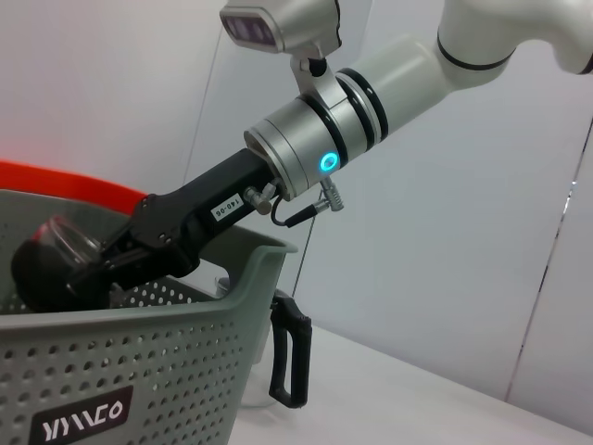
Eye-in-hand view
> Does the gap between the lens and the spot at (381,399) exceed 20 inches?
Yes
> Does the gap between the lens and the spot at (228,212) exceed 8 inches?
Yes
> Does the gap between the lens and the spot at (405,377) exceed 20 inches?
Yes
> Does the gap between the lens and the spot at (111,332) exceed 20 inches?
No
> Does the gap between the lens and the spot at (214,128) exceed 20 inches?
Yes
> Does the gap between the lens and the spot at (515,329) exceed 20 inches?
Yes
